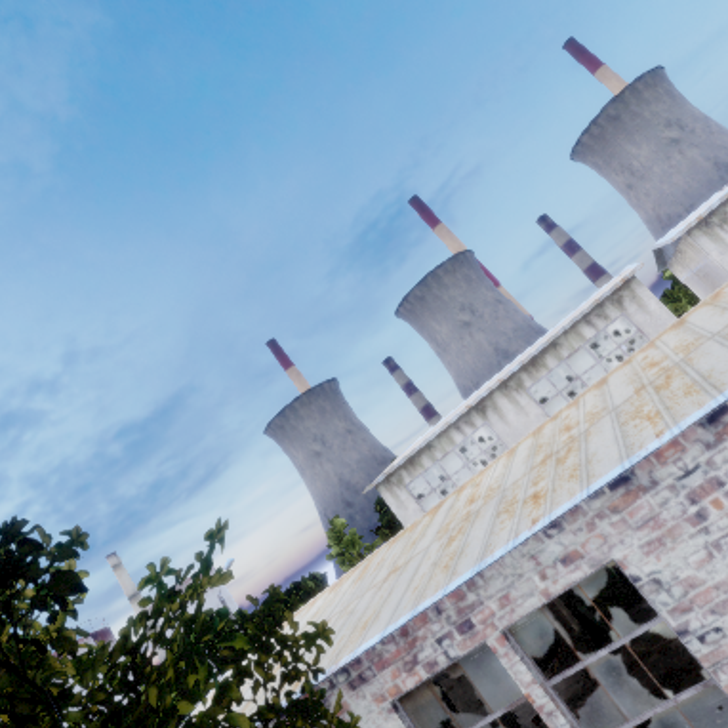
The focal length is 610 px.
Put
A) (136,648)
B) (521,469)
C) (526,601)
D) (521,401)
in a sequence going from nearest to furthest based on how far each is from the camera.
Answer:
(136,648) < (526,601) < (521,469) < (521,401)

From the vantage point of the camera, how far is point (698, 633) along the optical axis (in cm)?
720

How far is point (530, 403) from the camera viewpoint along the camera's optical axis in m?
29.6

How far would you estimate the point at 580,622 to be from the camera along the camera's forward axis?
1780 cm

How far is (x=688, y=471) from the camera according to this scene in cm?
712

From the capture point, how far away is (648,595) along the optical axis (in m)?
7.36

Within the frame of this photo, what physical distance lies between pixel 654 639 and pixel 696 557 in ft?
34.8

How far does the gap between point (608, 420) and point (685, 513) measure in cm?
257

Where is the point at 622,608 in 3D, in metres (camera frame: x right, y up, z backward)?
(7.45, -7.05, -18.81)

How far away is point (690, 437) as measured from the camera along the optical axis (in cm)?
709

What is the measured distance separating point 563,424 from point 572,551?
4550 mm

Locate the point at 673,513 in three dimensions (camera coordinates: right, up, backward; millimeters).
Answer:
(3451, -1650, -7209)

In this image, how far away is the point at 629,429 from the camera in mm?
8341

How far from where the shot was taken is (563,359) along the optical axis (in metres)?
28.9

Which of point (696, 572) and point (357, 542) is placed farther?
point (357, 542)

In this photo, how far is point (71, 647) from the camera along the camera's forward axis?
6058mm

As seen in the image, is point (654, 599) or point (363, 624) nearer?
point (654, 599)

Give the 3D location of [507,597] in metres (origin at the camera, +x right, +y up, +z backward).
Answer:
(1.78, -2.90, -8.00)

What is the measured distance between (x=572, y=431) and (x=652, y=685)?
23.8 ft

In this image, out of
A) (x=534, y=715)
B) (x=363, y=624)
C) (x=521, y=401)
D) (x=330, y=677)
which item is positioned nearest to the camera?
(x=330, y=677)

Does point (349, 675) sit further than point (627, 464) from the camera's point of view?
Yes

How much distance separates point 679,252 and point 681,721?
25.7 metres

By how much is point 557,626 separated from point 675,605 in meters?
10.4
